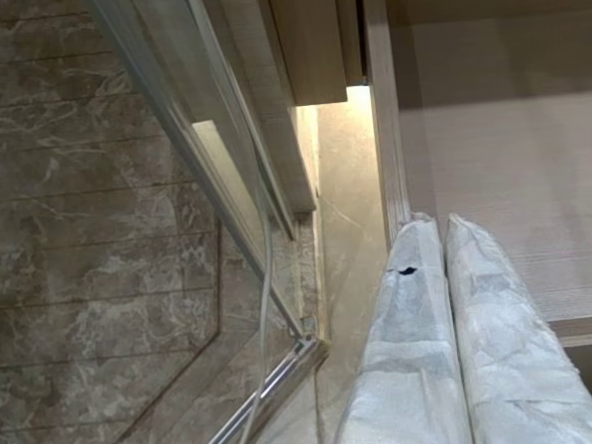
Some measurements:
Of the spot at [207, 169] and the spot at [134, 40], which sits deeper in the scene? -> the spot at [207, 169]
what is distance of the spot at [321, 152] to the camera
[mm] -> 868 millimetres
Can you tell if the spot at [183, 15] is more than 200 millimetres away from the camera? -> yes
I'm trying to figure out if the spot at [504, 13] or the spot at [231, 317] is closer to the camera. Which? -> the spot at [504, 13]
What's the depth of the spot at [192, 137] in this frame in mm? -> 364 millimetres
